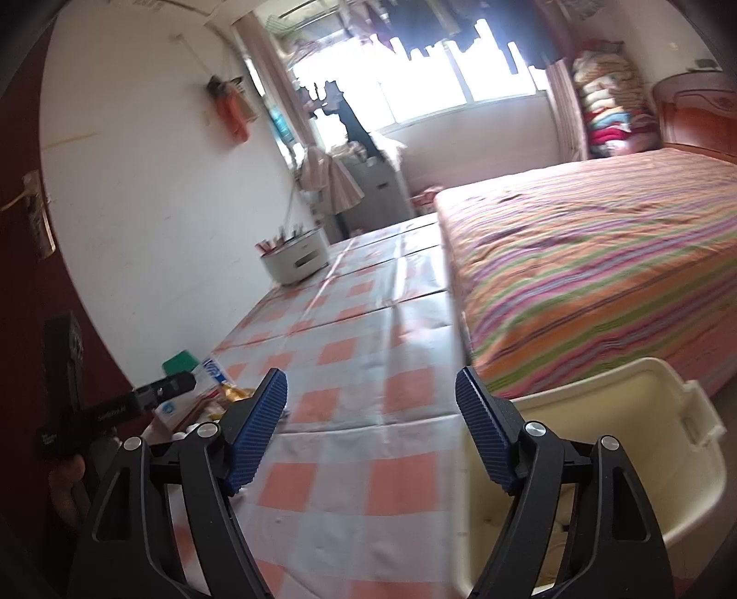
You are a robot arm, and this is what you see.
Input: Please report the distance between the lens and the surface at column 417, row 139.
A: 3.4 m B: 2.3 m
Output: B
Input: Please report the distance between the lens and the surface at column 321, row 357.
A: 0.3 m B: 0.4 m C: 0.7 m D: 1.1 m
Output: B
Input: Please report the distance between the lens and the surface at column 328, row 115.
A: 1.7 m B: 1.0 m
Output: A
Input: Please report the distance between the lens and the surface at column 264, row 218.
A: 0.3 m B: 1.3 m C: 0.6 m
Output: B
Input: Please report the distance between the lens and the surface at column 395, row 217.
A: 1.1 m B: 2.2 m C: 8.3 m D: 4.3 m
Output: B
Input: Please report the distance between the lens and the surface at column 477, row 97.
A: 2.1 m B: 3.9 m
Output: A
Input: What is the direct line distance between the surface at column 321, row 357 and the surface at column 328, row 115?
A: 0.6 m B: 1.0 m C: 1.9 m D: 3.6 m
Output: C
